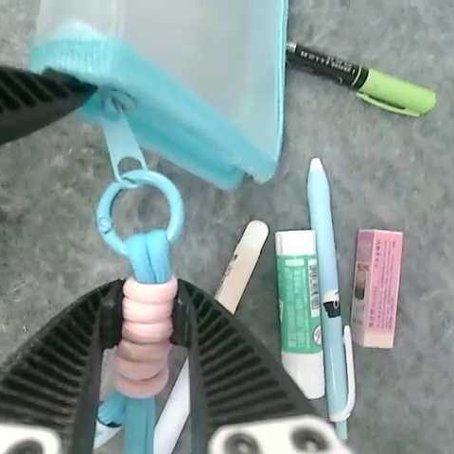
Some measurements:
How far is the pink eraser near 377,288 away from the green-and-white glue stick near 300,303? 4.4 cm.
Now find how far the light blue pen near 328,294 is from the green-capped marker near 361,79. 11.7 cm.
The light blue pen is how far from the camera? 21.9 cm.
